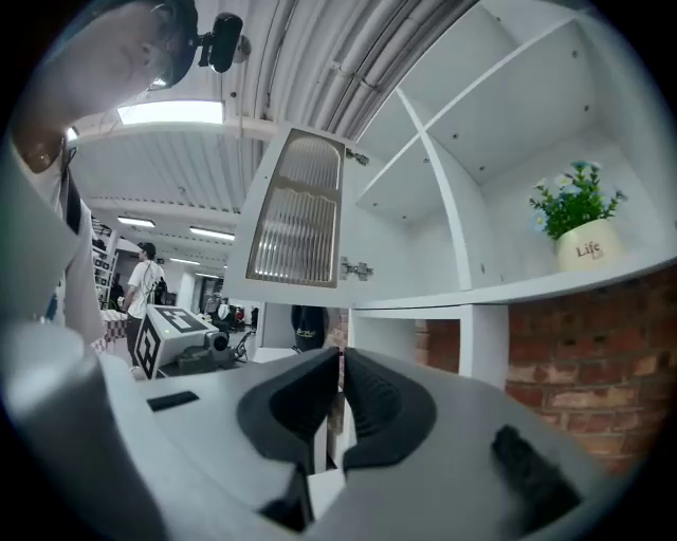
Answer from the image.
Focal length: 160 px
1. Work out whether the point at (x=274, y=259) or the point at (x=381, y=241) is the more distant one.
point at (x=381, y=241)
2. Compute the depth of the door at (x=302, y=217) in camera coordinates. I need it in cm.
40.3
3. 23 centimetres: is the point at (x=333, y=242) farther than that from the camera? Yes or no?
yes
4. Let me know the depth of the point at (x=263, y=150). I need it in cm.
152.5
5. Please identify which of the point at (x=364, y=333) and the point at (x=459, y=224) is nearest the camera.
point at (x=459, y=224)
